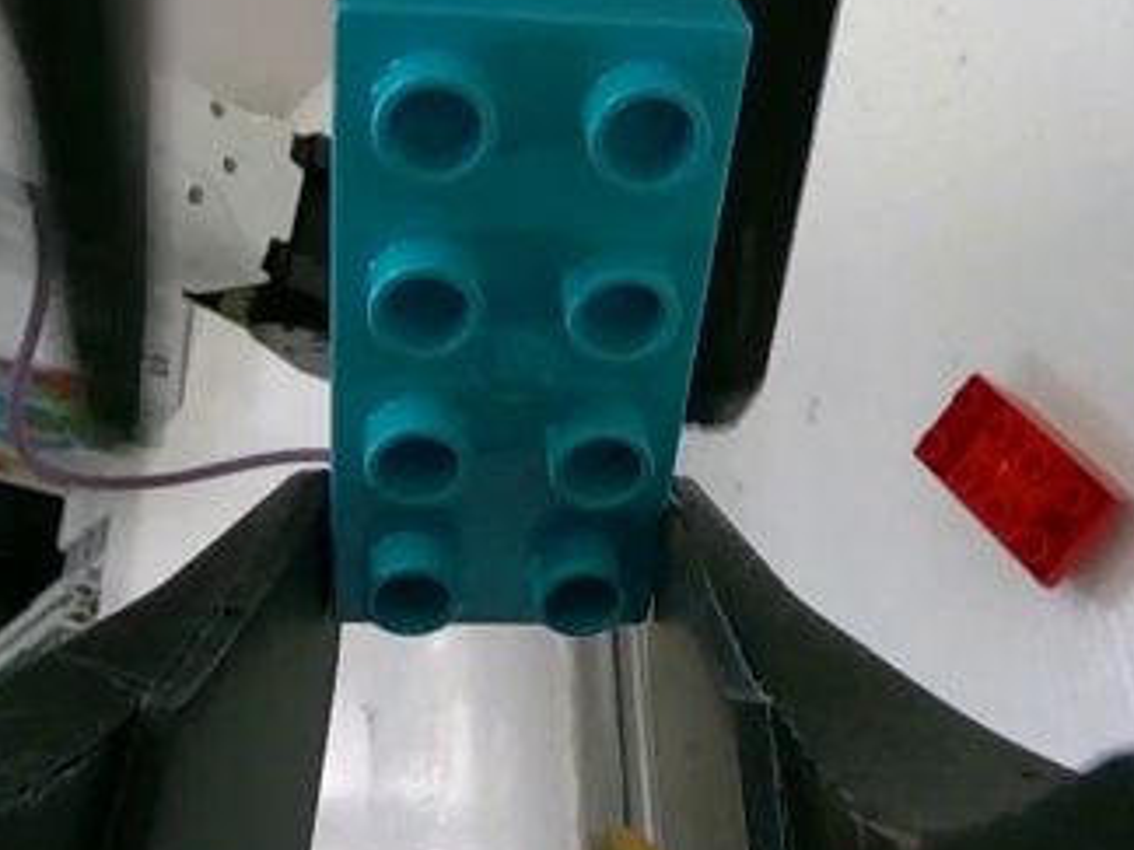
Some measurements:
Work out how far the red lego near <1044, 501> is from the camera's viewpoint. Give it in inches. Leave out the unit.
14.7

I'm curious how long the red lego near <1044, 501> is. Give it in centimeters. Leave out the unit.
6.0

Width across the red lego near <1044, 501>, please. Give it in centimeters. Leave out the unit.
3.2

